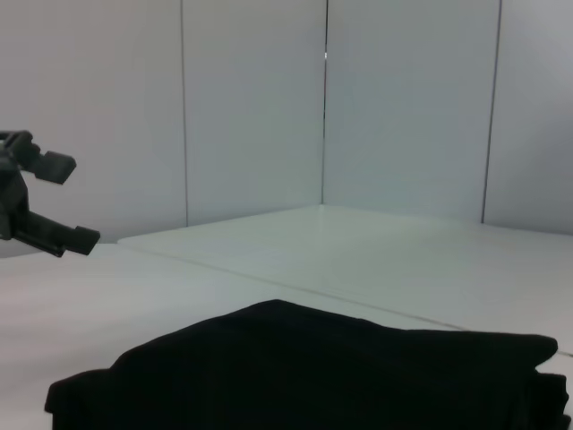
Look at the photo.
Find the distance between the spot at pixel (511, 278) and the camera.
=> I'd say 27.7in.
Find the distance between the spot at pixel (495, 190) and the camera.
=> I'd say 41.8in.
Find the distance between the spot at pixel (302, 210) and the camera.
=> I'd say 49.8in.
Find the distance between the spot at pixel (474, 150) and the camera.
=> I'd say 42.5in.
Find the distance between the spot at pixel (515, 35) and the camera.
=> I'd say 39.5in.
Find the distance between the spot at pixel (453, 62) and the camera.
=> I'd say 42.8in.
